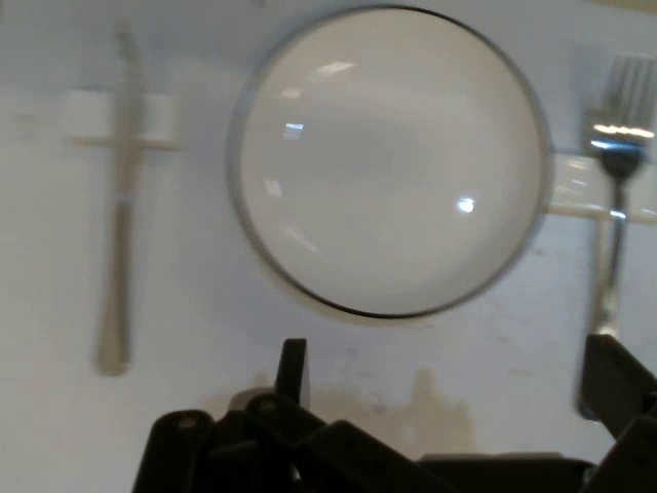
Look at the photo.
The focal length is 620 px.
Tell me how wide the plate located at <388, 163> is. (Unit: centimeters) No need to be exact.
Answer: 19
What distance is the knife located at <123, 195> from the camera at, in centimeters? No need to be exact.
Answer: 41
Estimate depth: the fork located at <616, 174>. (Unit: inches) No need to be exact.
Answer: 14
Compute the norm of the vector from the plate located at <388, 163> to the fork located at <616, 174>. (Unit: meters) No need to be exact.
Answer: 0.13
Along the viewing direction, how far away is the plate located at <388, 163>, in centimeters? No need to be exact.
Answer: 39
